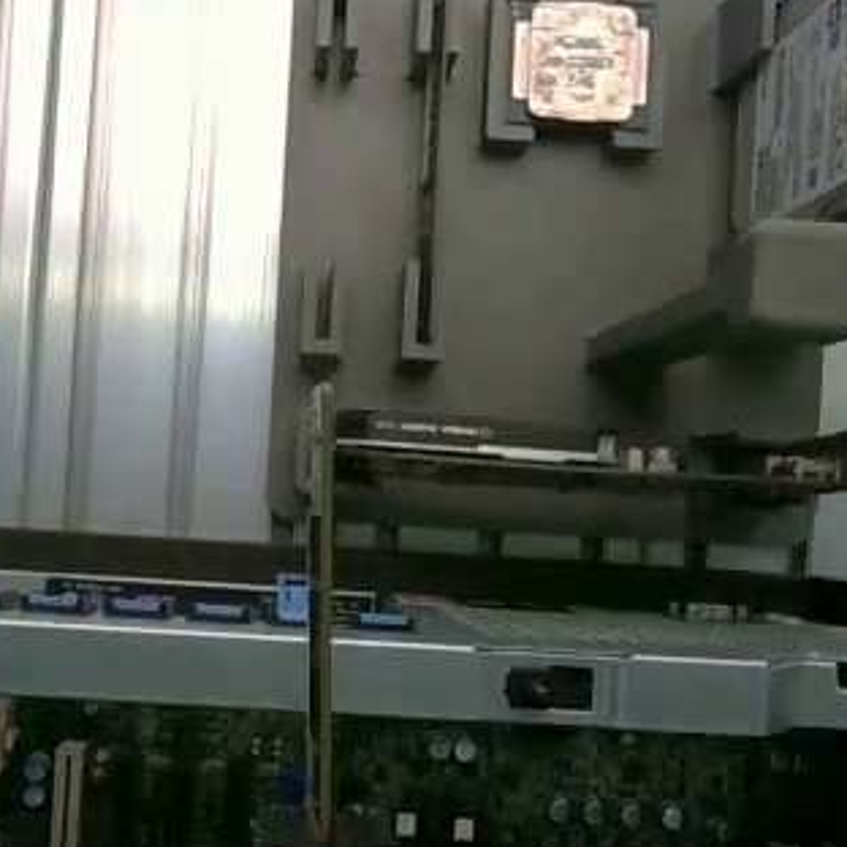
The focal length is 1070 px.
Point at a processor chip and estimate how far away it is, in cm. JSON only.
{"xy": [587, 44], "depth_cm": 38.9}
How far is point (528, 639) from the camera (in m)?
0.264
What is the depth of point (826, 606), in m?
0.381
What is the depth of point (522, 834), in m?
0.390
